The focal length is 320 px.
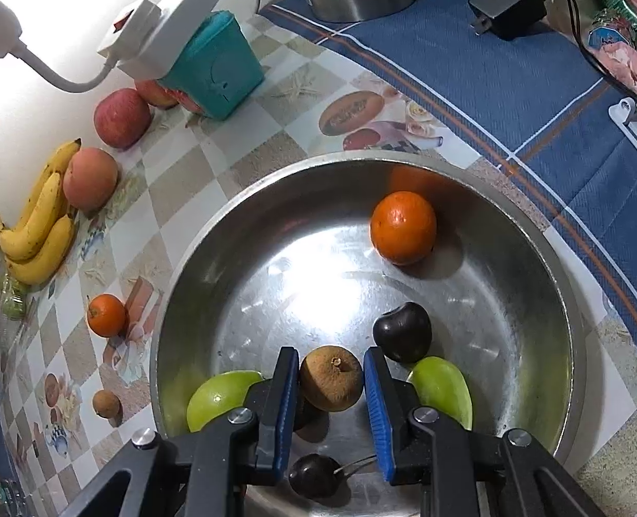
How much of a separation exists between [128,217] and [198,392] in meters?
0.204

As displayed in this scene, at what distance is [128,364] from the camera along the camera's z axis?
215mm

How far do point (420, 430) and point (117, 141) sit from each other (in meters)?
0.393

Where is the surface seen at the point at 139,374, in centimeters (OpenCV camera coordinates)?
(-14.3, 8.9, 20.9)

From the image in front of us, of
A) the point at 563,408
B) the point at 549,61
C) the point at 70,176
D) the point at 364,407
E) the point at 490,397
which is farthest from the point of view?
the point at 70,176

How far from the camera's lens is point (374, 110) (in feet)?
0.684

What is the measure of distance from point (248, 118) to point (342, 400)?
236 mm

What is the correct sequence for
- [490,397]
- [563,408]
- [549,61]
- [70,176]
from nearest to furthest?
[563,408], [490,397], [549,61], [70,176]

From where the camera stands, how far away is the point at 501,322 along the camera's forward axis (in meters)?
0.138

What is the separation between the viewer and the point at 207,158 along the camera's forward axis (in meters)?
0.251

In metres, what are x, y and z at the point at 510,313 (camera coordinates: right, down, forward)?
(0.097, 0.027, 0.136)

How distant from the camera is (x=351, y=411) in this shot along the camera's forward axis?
0.500 ft

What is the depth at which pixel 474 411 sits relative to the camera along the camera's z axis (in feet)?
0.429

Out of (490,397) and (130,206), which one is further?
(130,206)

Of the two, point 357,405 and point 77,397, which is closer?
point 357,405

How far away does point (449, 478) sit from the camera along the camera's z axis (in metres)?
0.051

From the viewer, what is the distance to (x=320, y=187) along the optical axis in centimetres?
17.7

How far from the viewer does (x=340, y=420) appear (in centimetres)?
15.3

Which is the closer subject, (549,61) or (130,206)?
(549,61)

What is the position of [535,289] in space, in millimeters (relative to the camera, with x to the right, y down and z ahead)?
(100, 13, 121)

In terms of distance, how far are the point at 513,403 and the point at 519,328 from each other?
0.124ft

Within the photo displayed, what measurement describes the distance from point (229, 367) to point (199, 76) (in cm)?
22.3

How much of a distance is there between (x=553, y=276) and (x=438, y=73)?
7.10 inches
